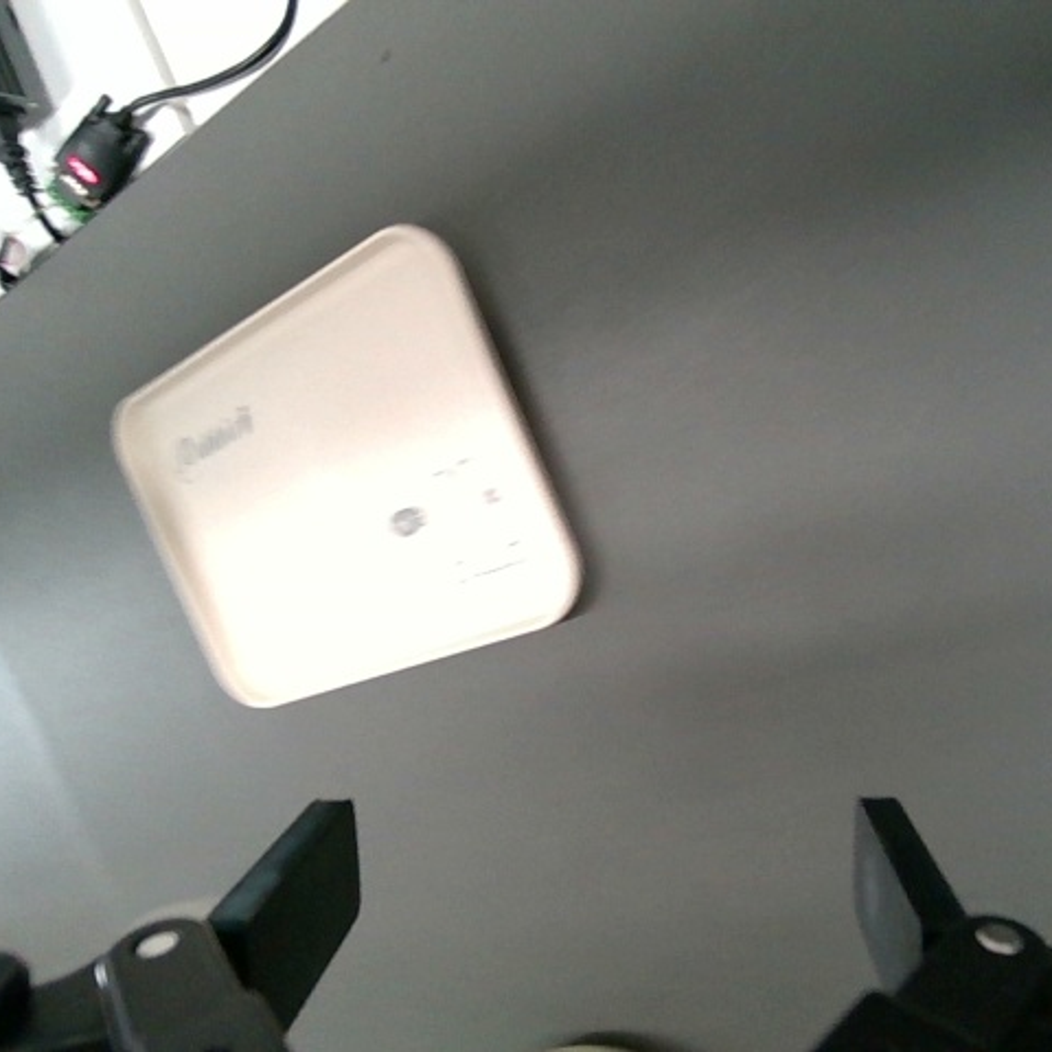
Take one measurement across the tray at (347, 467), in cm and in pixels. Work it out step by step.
Actual size ~ 22.6 cm
Edges: (264, 306), (418, 665)
Apparent size = sqrt((418 - 264)**2 + (665 - 306)**2) = 391 px
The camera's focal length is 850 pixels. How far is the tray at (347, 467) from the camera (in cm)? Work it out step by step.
Depth = focal length * actual size / apparent size = 850 * 22.6 / 391 = 49.1 cm
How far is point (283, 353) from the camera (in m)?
0.49
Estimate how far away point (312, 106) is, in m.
0.44
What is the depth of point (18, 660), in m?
0.71
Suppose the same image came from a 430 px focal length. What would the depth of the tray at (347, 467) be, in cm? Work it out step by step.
Depth = focal length * actual size / apparent size = 430 * 22.6 / 391 = 24.9 cm
